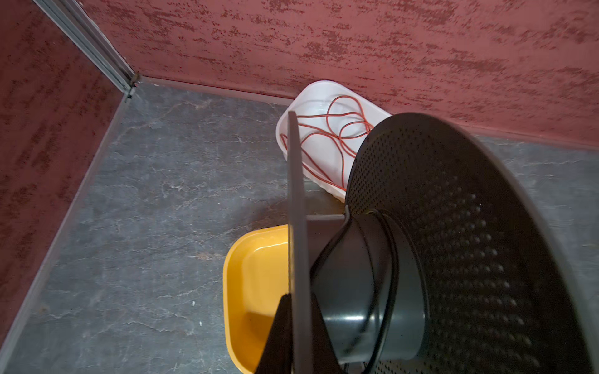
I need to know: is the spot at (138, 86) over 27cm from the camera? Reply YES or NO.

YES.

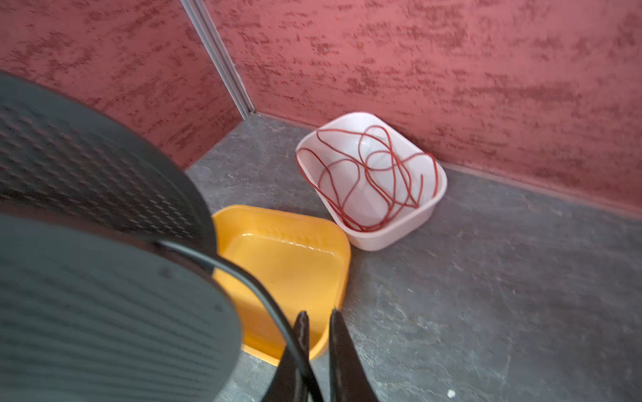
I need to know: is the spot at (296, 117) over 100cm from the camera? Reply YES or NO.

NO.

